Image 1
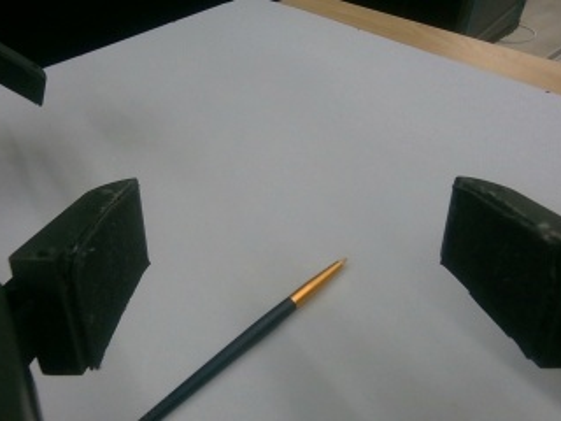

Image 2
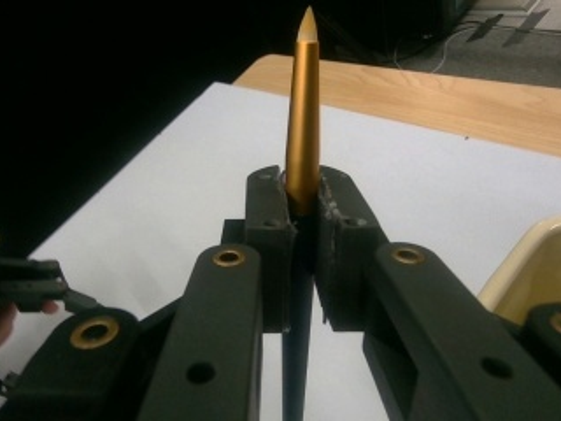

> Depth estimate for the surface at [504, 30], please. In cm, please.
143.6 cm
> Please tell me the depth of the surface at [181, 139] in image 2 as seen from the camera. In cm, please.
53.4 cm
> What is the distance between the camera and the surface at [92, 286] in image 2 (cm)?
42.0 cm
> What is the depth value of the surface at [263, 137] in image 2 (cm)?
46.5 cm
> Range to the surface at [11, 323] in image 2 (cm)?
32.9 cm
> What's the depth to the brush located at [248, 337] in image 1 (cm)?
18.1 cm
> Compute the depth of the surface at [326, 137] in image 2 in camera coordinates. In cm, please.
42.2 cm
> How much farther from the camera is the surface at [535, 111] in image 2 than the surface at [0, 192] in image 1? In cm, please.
8.8 cm
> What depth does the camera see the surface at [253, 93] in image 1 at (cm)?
34.8 cm
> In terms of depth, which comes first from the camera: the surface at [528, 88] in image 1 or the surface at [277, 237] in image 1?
the surface at [277, 237] in image 1
